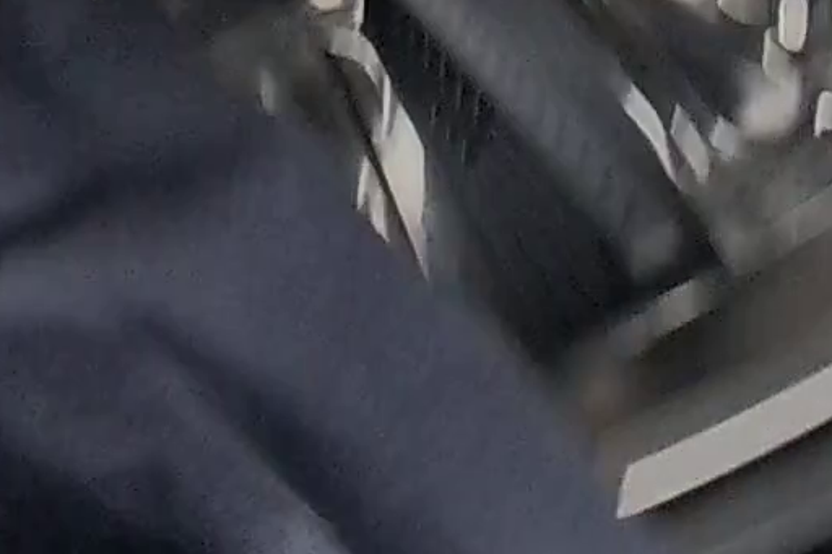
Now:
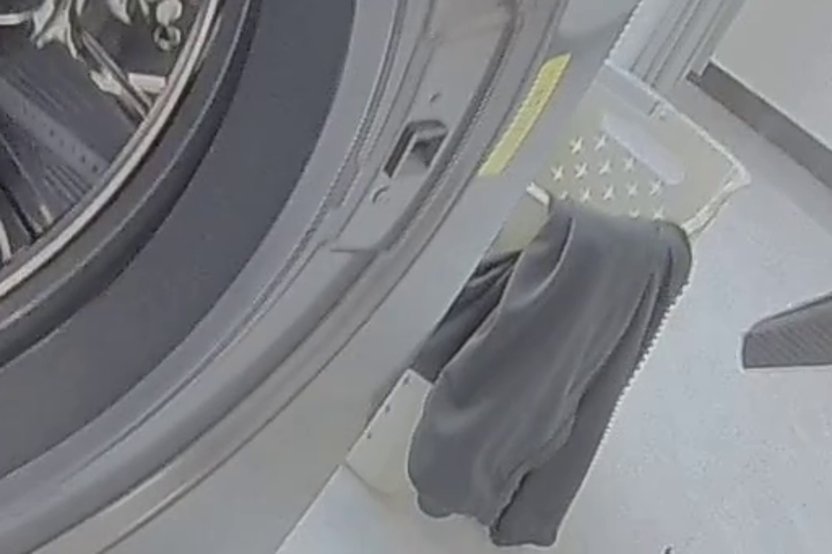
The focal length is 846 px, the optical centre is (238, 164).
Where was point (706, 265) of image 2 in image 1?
out of view
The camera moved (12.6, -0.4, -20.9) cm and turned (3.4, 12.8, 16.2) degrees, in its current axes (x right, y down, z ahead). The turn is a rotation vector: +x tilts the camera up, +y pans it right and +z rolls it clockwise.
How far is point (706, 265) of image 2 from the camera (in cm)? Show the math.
Same point in image 1: out of view, so can't triangulate
Estimated depth ≈ 137.0 cm
